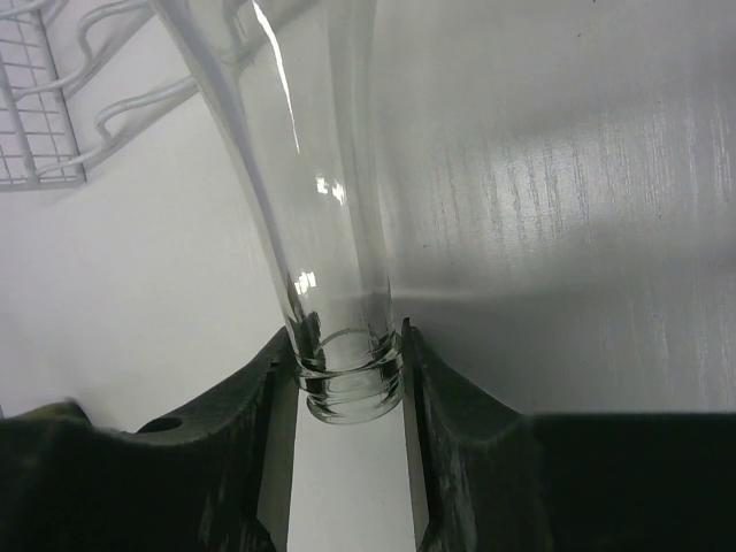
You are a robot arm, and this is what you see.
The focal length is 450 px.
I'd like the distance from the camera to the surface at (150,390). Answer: Close to 27.3 centimetres.
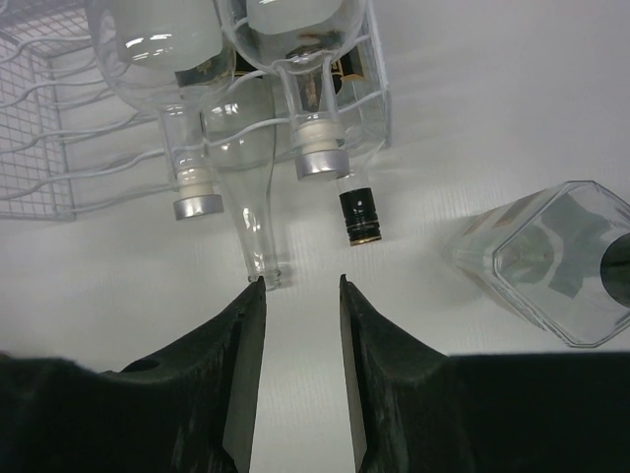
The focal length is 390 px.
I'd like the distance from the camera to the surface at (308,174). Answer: Close to 23.1 centimetres.
